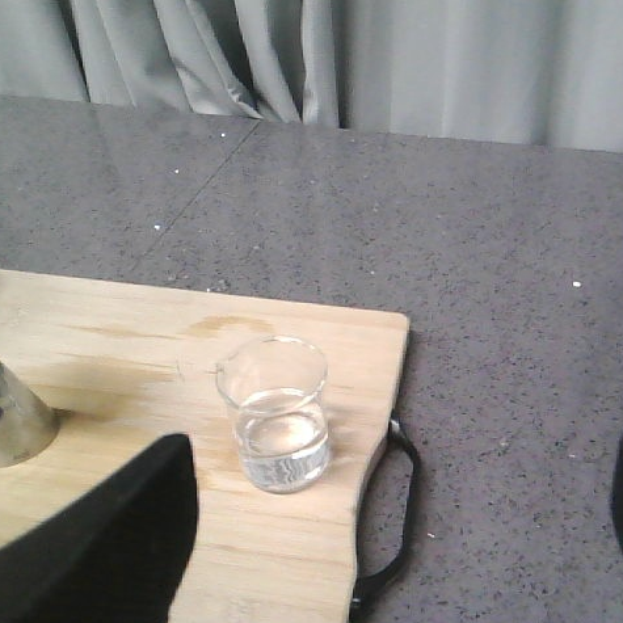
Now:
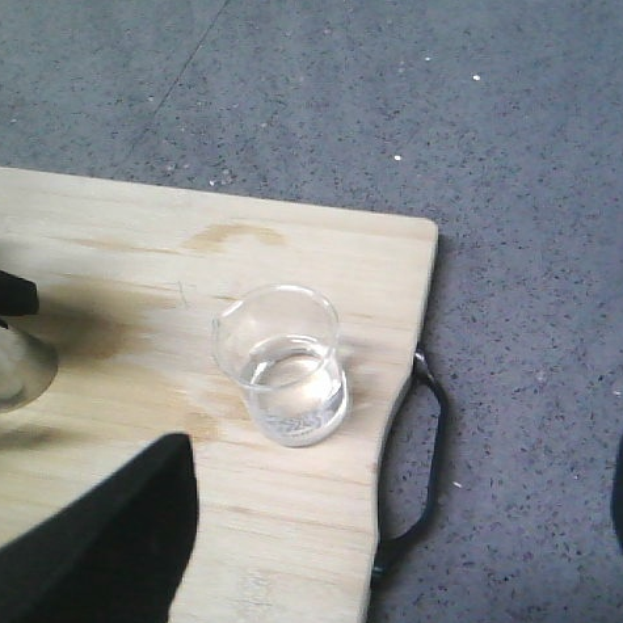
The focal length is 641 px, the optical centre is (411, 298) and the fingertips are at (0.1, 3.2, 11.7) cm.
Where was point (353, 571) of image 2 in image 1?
[333, 599]
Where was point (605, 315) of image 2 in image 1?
[557, 393]
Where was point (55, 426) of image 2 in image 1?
[52, 478]
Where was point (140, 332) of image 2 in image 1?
[138, 400]
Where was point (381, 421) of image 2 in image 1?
[359, 471]
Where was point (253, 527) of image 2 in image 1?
[239, 562]
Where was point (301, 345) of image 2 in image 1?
[293, 396]
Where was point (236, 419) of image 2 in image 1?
[225, 471]
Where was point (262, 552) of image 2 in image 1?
[247, 584]
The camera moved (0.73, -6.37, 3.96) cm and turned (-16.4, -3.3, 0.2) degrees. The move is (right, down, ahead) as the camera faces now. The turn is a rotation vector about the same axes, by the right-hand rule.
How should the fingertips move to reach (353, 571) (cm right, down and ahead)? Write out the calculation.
Match in image 1: (333, 599)
Lens distortion: small
Without the rotation = (333, 599) rotated by (16.4, 3.3, -0.2) degrees = (376, 396)
Disparity in y = 396 − 571 = -175 px
Pixels from centre = 396 − 298 = 98 px
Depth = (focal length × move down − pixels from centre × move ahead) / disparity = (641 × (-6.37) − 98 × 3.96) / (-175) = (-4083.17 − 388.08) / (-175) = -4471.25 / (-175) = 25.6 cm
Right of the camera = (x − centre x) × depth / focal length = (353 − 411) × 25.6 / 641 = -2.3 cm
Down from the camera = (y − centre y) × depth / focal length = (571 − 298) × 25.6 / 641 = 10.9 cm
Offset = (right, down, depth) − fingertips = (-2.3, 10.9, 25.6) − (0.1, 3.2, 11.7) = (-2.4, 7.7, 13.9) cm
Between the fingers? no
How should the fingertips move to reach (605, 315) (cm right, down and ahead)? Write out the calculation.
Match in image 1: (557, 393)
Lens distortion: small
Without the rotation = (557, 393) rotated by (16.4, 3.3, -0.2) degrees = (596, 208)
Disparity in y = 208 − 315 = -107 px
Pixels from centre = 208 − 298 = -90 px
Depth = (focal length × move down − pixels from centre × move ahead) / disparity = (641 × (-6.37) − (-90) × 3.96) / (-107) = (-4083.17 − (-356.4)) / (-107) = -3726.77 / (-107) = 34.8 cm
Right of the camera = (x − centre x) × depth / focal length = (605 − 411) × 34.8 / 641 = 10.5 cm
Down from the camera = (y − centre y) × depth / focal length = (315 − 298) × 34.8 / 641 = 0.9 cm
Offset = (right, down, depth) − fingertips = (10.5, 0.9, 34.8) − (0.1, 3.2, 11.7) = (10.4, -2.3, 23.1) cm
Between the fingers? no
